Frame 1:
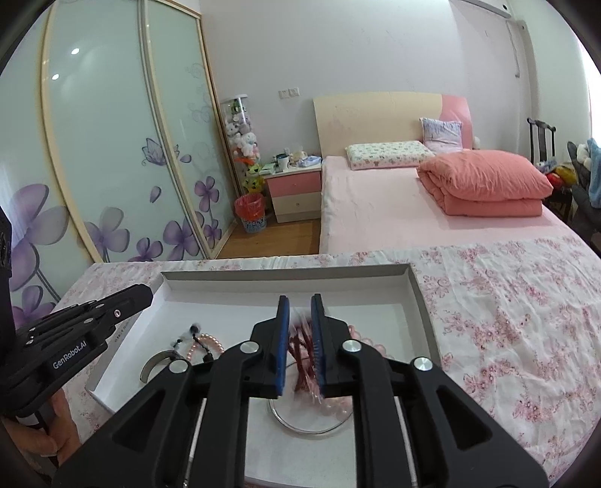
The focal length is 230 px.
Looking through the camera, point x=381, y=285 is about 0.8 feet away.
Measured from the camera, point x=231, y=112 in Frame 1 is 5.6 feet away.
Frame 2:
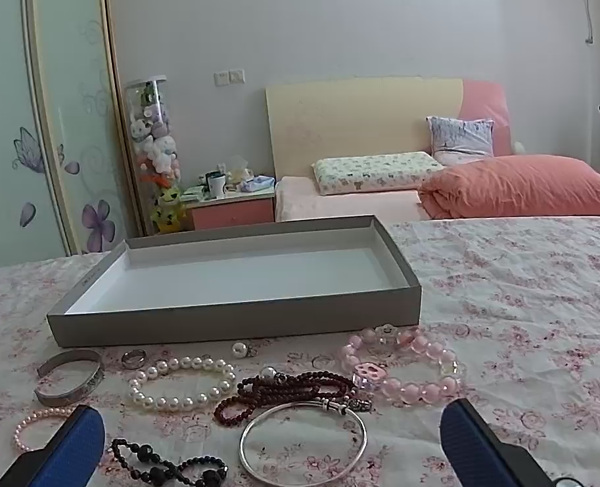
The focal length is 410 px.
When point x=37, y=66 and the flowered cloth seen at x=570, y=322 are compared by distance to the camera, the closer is the flowered cloth seen at x=570, y=322.
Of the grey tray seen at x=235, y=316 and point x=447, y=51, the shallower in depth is the grey tray seen at x=235, y=316.
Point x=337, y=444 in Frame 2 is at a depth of 0.7 feet.
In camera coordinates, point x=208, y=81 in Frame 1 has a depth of 5.3 feet.
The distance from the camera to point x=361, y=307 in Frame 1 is 0.8 feet.
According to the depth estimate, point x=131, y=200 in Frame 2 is 7.6 feet from the camera.
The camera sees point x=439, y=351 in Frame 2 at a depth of 0.9 feet.
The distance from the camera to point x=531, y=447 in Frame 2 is 0.6 feet.
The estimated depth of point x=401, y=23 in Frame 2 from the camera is 7.0 feet.
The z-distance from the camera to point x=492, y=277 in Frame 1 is 0.7 feet.
